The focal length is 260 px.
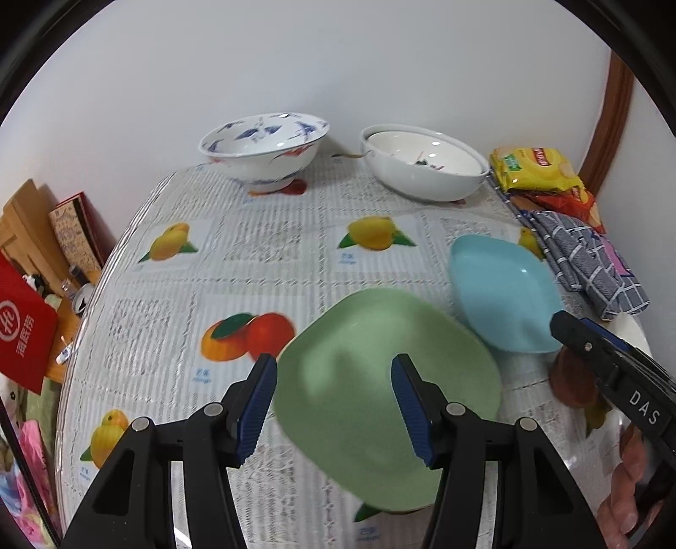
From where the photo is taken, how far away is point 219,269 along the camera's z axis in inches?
9.68

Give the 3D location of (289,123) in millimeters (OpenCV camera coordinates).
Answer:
(-72, -274, 347)

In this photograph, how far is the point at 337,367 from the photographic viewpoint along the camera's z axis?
0.592 feet

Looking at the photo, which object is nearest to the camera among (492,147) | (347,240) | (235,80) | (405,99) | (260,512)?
(260,512)

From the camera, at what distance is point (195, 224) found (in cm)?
28.8

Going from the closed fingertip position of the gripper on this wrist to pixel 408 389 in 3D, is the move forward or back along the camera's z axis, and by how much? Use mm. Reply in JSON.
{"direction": "back", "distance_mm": 39}

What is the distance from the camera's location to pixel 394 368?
0.11 meters

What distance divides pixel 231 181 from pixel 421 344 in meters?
0.35

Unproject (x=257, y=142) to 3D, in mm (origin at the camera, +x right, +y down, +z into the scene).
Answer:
(-125, -248, 360)

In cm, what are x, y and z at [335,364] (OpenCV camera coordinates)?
(0.1, 5.0, 18.1)

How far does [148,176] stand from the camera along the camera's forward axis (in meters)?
0.39

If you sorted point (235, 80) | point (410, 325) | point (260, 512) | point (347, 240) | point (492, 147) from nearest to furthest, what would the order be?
point (260, 512)
point (410, 325)
point (347, 240)
point (235, 80)
point (492, 147)

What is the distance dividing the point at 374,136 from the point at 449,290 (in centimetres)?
27.0

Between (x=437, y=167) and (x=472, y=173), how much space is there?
0.231ft

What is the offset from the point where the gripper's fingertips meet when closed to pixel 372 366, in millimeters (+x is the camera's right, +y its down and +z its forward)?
(28, 18, 52)

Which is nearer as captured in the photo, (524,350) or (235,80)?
(524,350)

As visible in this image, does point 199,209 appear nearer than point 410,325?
No

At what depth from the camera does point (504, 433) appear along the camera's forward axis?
0.06 metres

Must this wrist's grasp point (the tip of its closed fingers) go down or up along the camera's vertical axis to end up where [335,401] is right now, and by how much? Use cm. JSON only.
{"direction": "down", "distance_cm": 3.9}

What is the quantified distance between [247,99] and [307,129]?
0.12 metres

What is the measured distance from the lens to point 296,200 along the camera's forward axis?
31.9 centimetres

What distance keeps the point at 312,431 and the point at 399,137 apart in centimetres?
43.2

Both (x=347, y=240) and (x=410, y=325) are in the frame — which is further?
(x=347, y=240)

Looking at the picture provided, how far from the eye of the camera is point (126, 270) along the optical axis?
0.797ft

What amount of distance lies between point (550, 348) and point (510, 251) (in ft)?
0.40

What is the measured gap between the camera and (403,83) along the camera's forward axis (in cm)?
31.6

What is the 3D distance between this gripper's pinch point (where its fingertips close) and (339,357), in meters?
0.06
